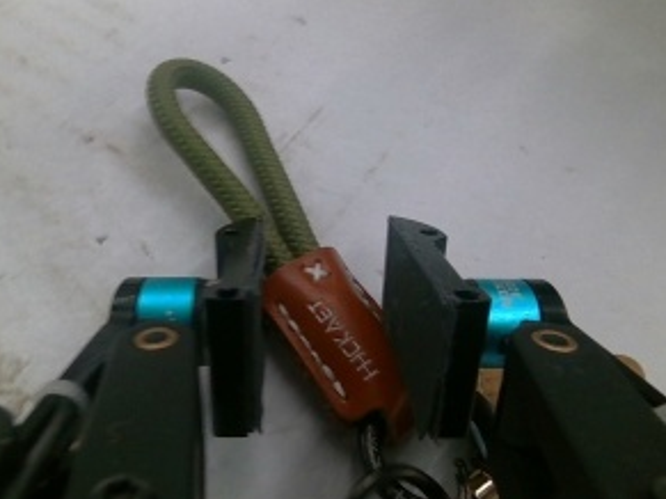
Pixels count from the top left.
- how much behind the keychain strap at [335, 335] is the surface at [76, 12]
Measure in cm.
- 4.8 cm.
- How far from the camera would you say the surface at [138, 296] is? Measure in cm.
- 7.6 cm.
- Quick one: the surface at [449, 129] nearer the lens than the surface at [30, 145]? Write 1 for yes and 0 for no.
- 0
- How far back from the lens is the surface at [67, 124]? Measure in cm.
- 12.6 cm.
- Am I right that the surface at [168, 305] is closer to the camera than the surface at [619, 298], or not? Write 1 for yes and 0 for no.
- 1
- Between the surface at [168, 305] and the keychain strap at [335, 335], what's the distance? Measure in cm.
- 3.6 cm.
